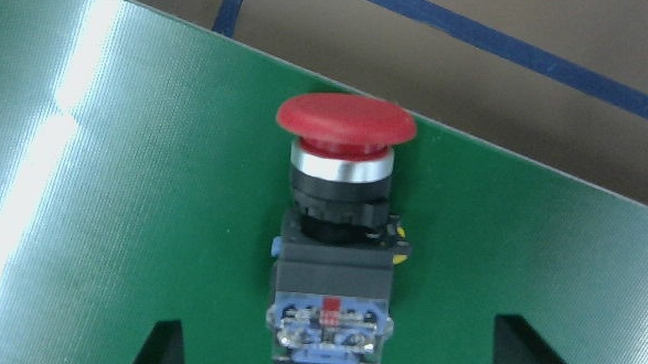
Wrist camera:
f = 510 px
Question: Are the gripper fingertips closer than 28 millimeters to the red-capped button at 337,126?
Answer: no

